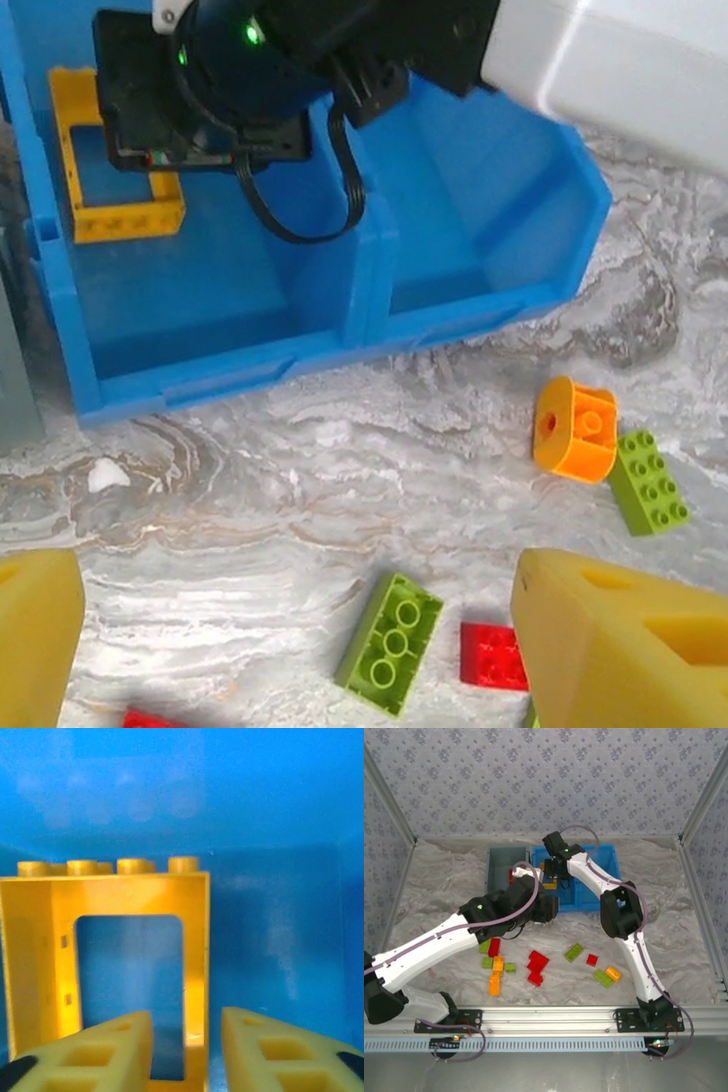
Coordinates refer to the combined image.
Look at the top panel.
left or right of the jaws: the lime green lego at [391, 640]
Right.
left or right of the jaws: the small red lego at [495, 656]
Right.
left or right of the jaws: the green brick at [649, 482]
Right.
Would the small red lego at [495, 656] remain out ahead of the end effector after it moves 0.1 metres forward? (yes/no)
Yes.
Quick check: fingertips to the lime green lego at [391, 640], along the approach axis, how far? I need it in m. No need to be exact.
0.16 metres.
how about the lime green lego at [391, 640], up or down from the gripper axis in the gripper cam?
Down.
Is the green brick at [649, 482] beyond where the jaws end up after a 0.5 metres advance along their pointing direction? (yes/no)
No.
